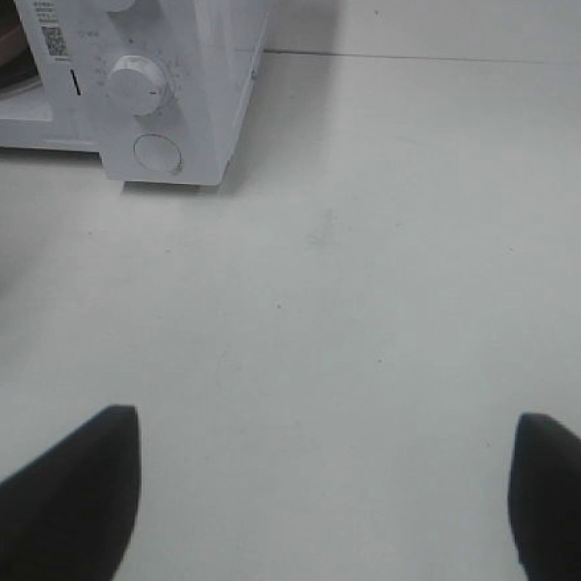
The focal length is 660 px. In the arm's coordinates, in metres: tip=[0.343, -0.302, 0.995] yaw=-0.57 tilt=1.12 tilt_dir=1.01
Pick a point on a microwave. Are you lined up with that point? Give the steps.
Microwave: at (136, 77)
Going straight down, the gripper lands: below the image
Gap right in the image ≈ -0.125 m
Gap up in the image ≈ 0.343 m
Image right, in the arm's axes = (cos(yaw), sin(yaw)) = (cos(-0.57), sin(-0.57)) = (0.842, -0.540)
Image up, in the arm's axes = (-sin(yaw), cos(yaw)) = (0.540, 0.842)
Move = gap right · image right + gap up · image up = -0.125 · (0.842, -0.540) + 0.343 · (0.540, 0.842) = (0.080, 0.356) m
Target = tip + move = (0.343, -0.302) + (0.080, 0.356) = (0.423, 0.054) m
Distance to move = √(0.080² + 0.356²) = 0.365 m
Lined up (within 0.02 m)? 0.365 ≥ 0.02, so no
